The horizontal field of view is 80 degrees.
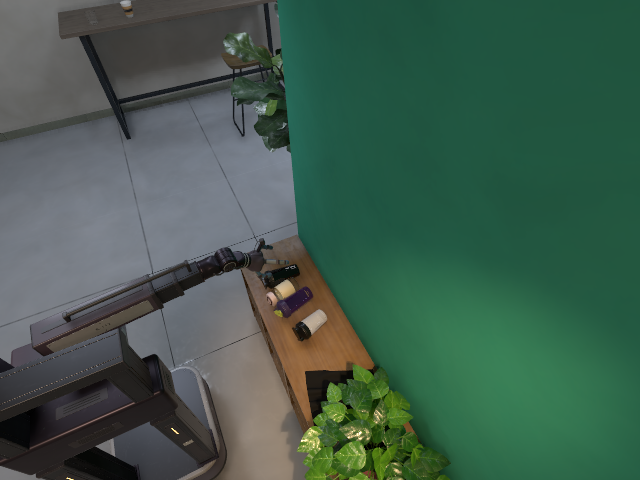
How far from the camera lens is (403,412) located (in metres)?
1.28

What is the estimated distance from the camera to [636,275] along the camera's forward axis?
1.627 feet

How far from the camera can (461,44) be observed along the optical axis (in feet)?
2.06

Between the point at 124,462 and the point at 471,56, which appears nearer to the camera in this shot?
the point at 471,56

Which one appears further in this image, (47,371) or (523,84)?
(47,371)

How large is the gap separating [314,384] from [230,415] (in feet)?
2.65

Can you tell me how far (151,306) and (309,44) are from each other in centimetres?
99.4

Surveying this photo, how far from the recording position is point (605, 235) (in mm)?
516

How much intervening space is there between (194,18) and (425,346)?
418.6 cm

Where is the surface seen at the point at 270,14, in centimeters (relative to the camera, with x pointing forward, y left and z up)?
(426.3, 55.6, 253.1)

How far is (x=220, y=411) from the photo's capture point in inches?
85.25

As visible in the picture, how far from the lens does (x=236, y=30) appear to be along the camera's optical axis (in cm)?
422.3

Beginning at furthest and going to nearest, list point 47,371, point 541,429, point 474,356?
1. point 47,371
2. point 474,356
3. point 541,429

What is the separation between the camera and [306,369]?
166.7 cm

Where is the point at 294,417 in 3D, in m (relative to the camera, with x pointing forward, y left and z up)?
(2.138, 0.144, -0.999)

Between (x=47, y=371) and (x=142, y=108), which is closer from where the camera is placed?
(x=47, y=371)

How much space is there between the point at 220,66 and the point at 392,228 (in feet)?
13.48

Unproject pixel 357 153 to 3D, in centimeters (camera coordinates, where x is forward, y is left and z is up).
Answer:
(112.3, -11.1, 25.6)

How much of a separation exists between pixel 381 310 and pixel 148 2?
3790mm

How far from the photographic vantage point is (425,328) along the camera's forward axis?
3.633 ft

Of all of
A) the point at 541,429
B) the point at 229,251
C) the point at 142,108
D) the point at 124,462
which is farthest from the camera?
the point at 142,108

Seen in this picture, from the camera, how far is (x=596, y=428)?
64.6 centimetres

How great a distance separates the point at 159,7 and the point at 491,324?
3.98 m
